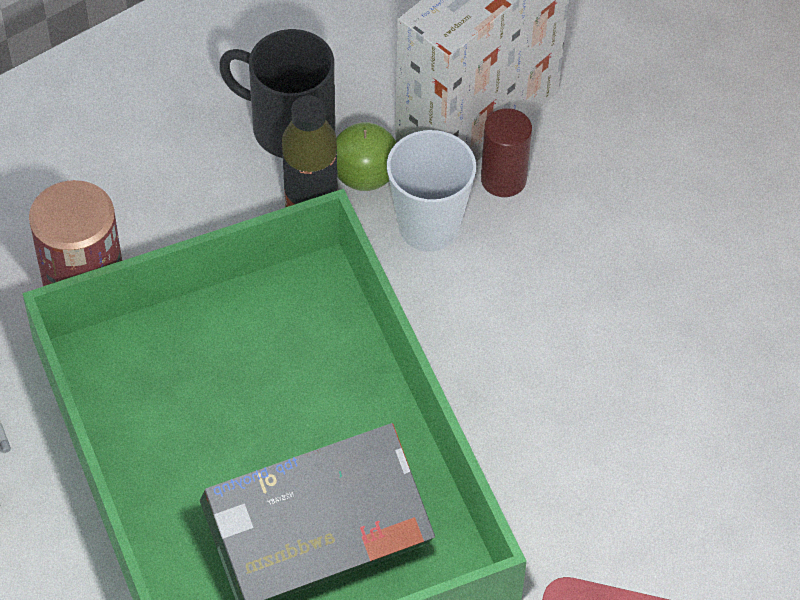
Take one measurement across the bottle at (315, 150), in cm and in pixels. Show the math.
True span ≈ 4.8 cm
Opposite edges: (282, 151), (336, 150)
Span in the image = sqrt((336 - 282)^2 + (151 - 150)^2) = 54 px
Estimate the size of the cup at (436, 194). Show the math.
True span ≈ 11.0 cm
Opposite edges: (424, 131), (447, 246)
Span in the image = sqrt((447 - 424)^2 + (246 - 131)^2) = 117 px
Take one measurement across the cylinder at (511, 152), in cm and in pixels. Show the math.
True span ≈ 4.1 cm
Opposite edges: (483, 151), (528, 154)
Span in the image = sqrt((528 - 483)^2 + (154 - 151)^2) = 45 px
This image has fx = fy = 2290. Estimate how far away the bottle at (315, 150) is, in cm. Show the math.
Distance from the camera = focal length * true span / span in the image = 2290 * 4.8 / 54 = 203.6 cm
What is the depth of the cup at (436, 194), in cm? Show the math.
Distance from the camera = focal length * true span / span in the image = 2290 * 11.0 / 117 = 215.3 cm
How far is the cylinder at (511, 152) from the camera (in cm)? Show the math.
Distance from the camera = focal length * true span / span in the image = 2290 * 4.1 / 45 = 208.6 cm
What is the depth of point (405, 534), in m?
1.88
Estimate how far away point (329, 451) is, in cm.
188.3
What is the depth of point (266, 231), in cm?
204.7
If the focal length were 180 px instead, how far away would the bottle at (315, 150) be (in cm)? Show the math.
Distance from the camera = focal length * true span / span in the image = 180 * 4.8 / 54 = 16.0 cm
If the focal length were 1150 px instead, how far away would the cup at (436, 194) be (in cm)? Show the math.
Distance from the camera = focal length * true span / span in the image = 1150 * 11.0 / 117 = 108.1 cm
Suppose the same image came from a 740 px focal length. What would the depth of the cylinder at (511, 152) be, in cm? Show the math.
Distance from the camera = focal length * true span / span in the image = 740 * 4.1 / 45 = 67.4 cm
